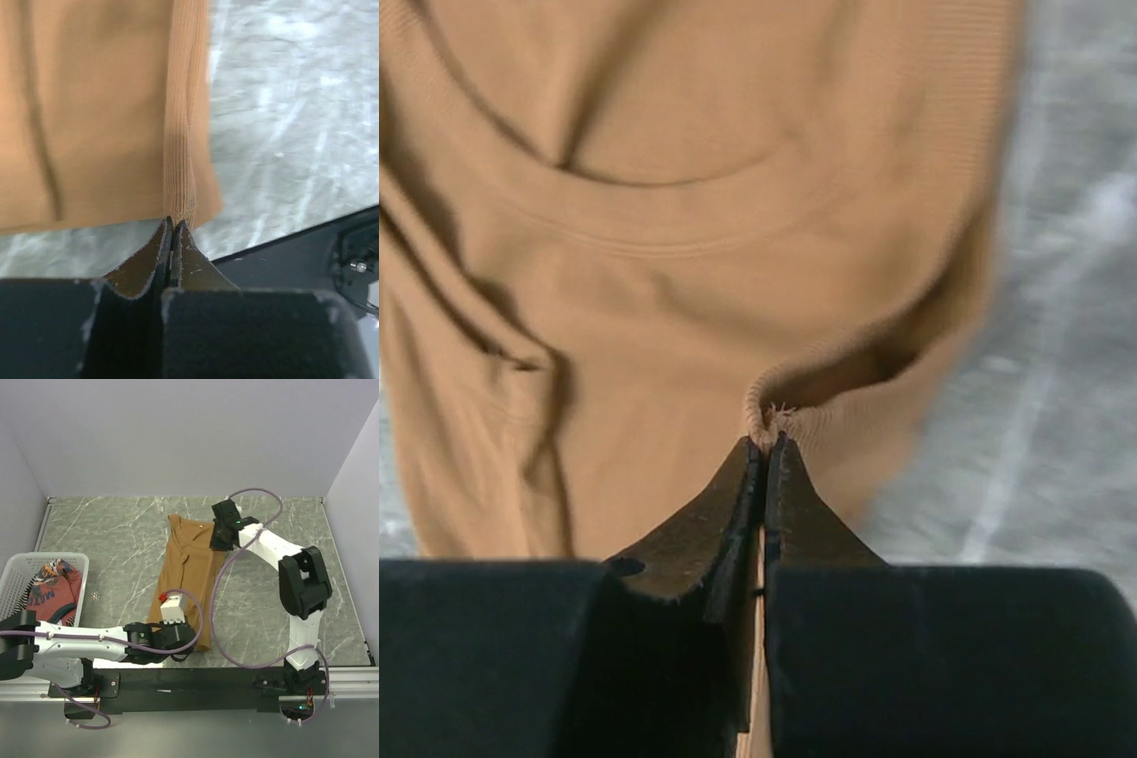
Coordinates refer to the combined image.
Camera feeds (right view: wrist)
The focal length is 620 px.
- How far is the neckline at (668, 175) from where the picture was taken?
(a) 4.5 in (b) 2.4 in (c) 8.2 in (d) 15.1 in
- c
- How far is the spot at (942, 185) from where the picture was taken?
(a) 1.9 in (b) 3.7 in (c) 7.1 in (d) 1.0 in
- c
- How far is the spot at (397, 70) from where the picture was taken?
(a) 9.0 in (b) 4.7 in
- a
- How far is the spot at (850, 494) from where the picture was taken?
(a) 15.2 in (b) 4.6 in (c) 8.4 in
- c
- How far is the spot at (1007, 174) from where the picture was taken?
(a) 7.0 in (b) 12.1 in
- a
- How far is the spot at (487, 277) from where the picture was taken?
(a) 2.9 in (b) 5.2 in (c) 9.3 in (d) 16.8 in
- c
